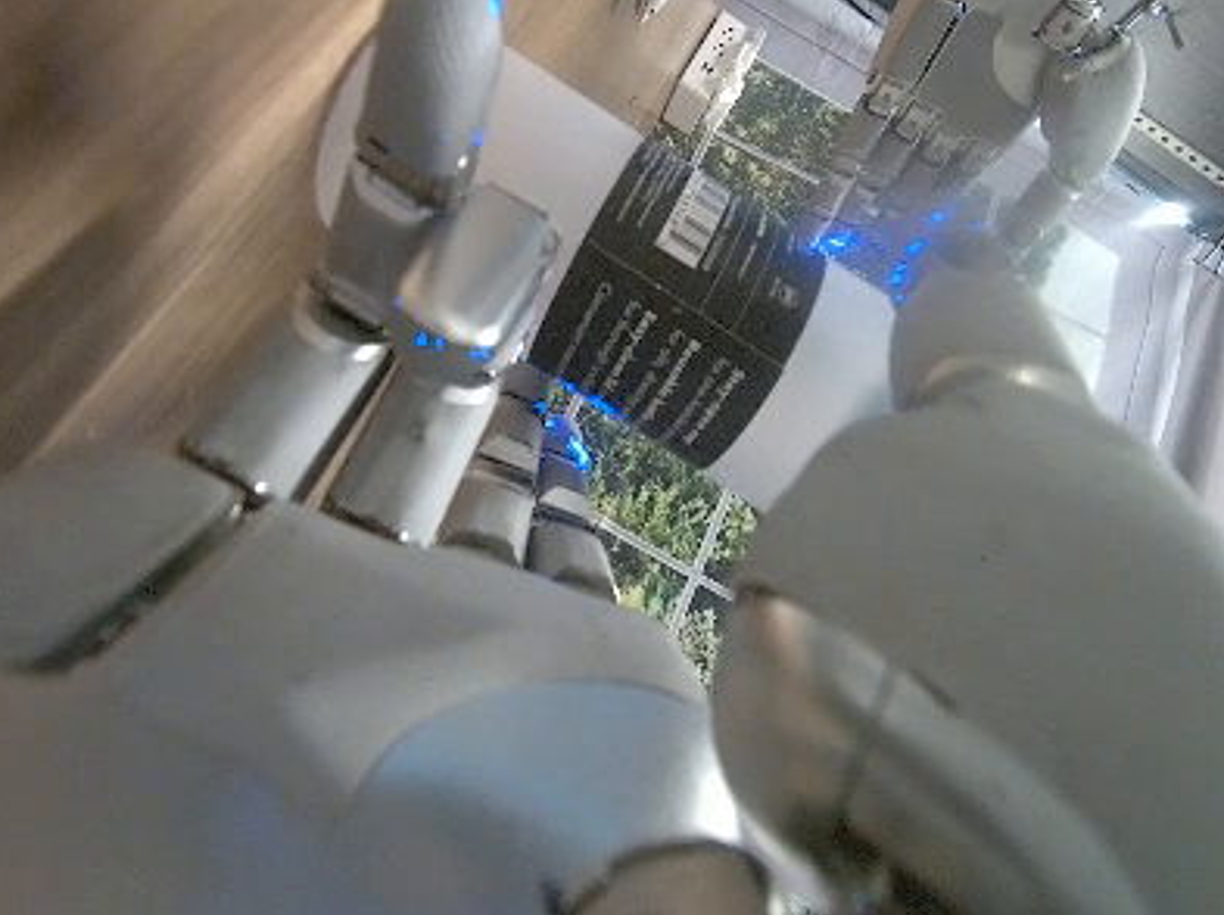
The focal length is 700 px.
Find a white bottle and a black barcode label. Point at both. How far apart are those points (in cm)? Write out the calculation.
White bottle: at (711, 328), depth ≈ 15.4 cm
Black barcode label: at (702, 200), depth ≈ 16.1 cm
Difference in the image plane ≈ 2.8 cm
Depth difference = 16.1 - 15.4 = 0.7 cm
Total distance = √(difference in the image plane² + depth difference²) = √(2.8² + 0.7²) = 2.9 cm
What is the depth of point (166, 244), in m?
0.129
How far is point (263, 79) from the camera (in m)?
0.130
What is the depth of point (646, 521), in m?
0.767
